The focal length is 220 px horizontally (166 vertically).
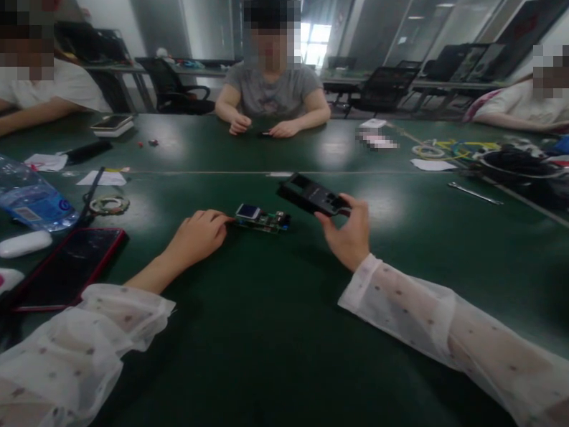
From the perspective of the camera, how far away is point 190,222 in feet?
1.204

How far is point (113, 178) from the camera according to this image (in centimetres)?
53.2

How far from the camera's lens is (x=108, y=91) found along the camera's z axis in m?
2.374

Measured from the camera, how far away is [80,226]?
1.222 feet

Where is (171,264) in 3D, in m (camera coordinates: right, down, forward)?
(-0.155, 0.092, 0.295)

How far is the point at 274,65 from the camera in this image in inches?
36.90

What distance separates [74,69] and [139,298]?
145.0 centimetres

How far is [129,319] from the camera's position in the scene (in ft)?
0.734

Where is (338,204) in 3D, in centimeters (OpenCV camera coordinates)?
(8.4, -2.0, 35.7)

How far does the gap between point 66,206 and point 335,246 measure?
18.79 inches

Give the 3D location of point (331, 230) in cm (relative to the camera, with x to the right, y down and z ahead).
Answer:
(7.0, 3.4, 34.7)

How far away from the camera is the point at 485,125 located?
128.4cm

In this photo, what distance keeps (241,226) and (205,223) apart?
7.0cm

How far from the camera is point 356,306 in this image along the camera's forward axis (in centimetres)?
29.5

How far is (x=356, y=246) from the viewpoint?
12.85 inches
